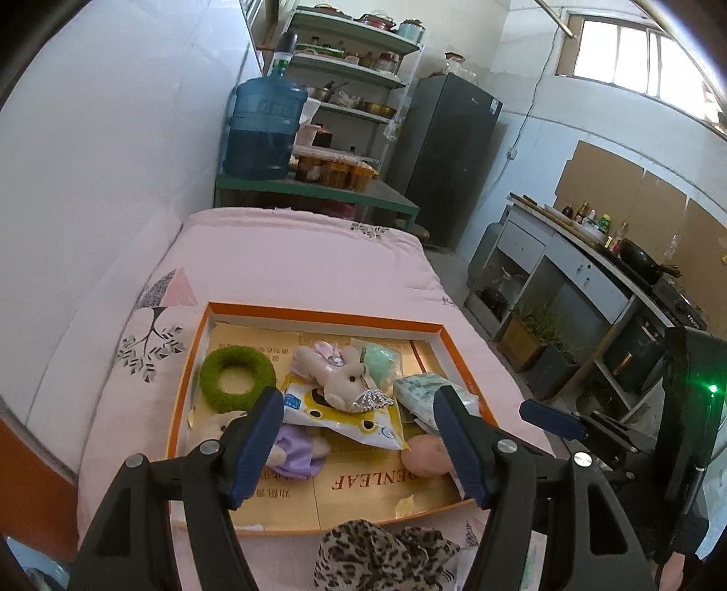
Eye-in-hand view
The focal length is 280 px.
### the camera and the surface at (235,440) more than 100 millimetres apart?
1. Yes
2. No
2. No

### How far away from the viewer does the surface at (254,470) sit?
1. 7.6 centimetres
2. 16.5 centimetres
1. 7.6 centimetres

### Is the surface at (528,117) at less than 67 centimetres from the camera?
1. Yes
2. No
2. No

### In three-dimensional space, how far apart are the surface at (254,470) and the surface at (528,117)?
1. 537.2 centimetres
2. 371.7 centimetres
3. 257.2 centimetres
3. 257.2 centimetres

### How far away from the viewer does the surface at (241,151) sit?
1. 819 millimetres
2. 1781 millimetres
1. 819 millimetres

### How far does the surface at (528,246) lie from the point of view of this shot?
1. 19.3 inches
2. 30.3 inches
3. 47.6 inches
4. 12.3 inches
3. 47.6 inches

